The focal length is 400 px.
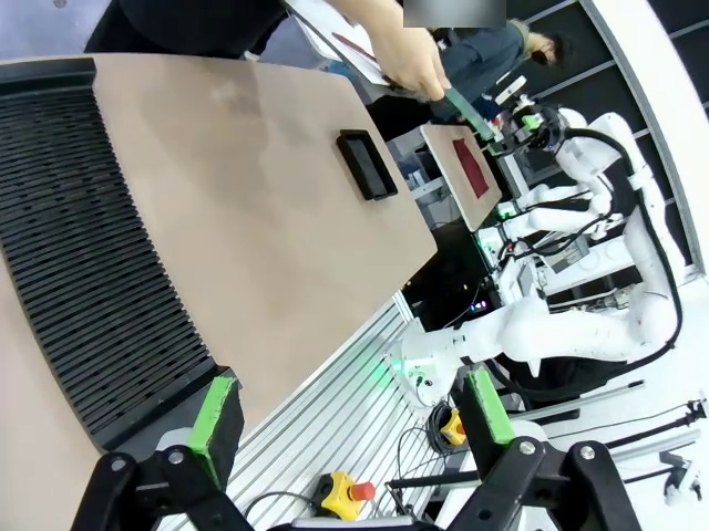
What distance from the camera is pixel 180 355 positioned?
0.419 metres

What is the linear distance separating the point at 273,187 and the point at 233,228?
0.136 metres

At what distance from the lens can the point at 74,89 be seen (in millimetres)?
392

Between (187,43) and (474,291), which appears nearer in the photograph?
(187,43)

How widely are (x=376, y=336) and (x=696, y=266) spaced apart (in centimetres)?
482.9

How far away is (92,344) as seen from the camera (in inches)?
13.44

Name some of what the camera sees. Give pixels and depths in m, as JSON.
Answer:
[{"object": "slotted rack", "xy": [90, 245], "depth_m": 0.373}]

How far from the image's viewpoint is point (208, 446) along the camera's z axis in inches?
4.05

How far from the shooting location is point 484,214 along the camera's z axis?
2.275 metres

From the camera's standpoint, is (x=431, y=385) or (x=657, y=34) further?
(x=657, y=34)

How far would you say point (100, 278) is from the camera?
371 millimetres

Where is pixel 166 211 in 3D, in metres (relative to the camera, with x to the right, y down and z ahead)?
(-0.249, -0.080, 0.494)

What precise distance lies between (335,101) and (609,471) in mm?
1035

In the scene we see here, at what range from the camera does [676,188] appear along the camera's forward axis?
3.461 metres

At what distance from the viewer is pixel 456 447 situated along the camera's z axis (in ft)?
3.684

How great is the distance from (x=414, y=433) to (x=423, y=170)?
1.690m

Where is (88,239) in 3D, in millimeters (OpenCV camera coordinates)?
(-289, -35, 371)

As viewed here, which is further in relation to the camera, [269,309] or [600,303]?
[600,303]
